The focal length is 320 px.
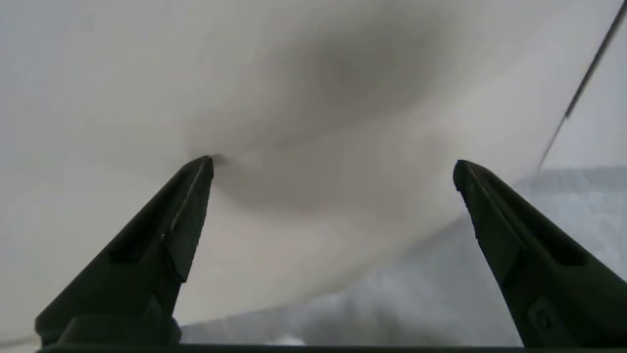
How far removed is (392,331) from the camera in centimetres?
64.3

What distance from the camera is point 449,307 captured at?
0.602 meters

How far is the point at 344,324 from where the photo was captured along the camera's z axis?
0.697 meters

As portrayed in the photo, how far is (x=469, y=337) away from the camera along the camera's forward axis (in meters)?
0.574

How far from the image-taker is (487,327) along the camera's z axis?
22.21 inches

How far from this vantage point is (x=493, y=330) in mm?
558
